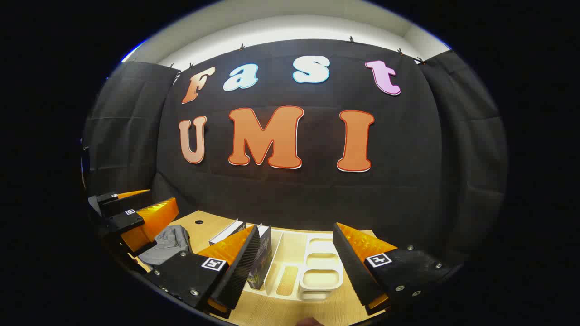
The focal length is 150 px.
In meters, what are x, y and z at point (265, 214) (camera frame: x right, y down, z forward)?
(-0.139, 0.294, 0.742)

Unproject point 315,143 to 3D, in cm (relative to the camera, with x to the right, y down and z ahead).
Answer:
(10.7, -11.5, 61.3)

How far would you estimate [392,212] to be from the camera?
2.010 ft

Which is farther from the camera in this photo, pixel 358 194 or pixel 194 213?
pixel 194 213

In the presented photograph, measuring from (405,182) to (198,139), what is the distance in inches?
46.29

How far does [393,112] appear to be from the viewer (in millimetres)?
539

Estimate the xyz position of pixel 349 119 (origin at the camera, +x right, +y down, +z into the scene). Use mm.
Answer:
(259, -235, 573)

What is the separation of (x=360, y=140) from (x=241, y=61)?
0.83 metres

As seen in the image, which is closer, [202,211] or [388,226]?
[388,226]

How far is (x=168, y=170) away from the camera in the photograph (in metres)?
0.83

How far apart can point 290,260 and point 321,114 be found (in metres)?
0.68

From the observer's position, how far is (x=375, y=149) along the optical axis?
58.1cm

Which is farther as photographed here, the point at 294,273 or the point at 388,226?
the point at 388,226

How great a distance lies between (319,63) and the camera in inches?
21.47

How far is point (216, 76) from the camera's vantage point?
0.65 meters

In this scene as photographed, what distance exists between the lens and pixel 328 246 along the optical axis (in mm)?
339

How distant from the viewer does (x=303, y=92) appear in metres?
0.58

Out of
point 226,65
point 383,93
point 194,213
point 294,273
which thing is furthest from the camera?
point 194,213

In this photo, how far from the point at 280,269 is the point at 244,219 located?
45.0cm

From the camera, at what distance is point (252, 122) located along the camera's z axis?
2.098 feet

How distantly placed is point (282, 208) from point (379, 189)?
506mm

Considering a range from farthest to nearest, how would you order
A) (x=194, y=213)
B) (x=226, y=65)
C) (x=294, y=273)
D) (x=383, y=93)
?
(x=194, y=213), (x=226, y=65), (x=383, y=93), (x=294, y=273)

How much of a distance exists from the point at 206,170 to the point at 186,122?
39.0cm
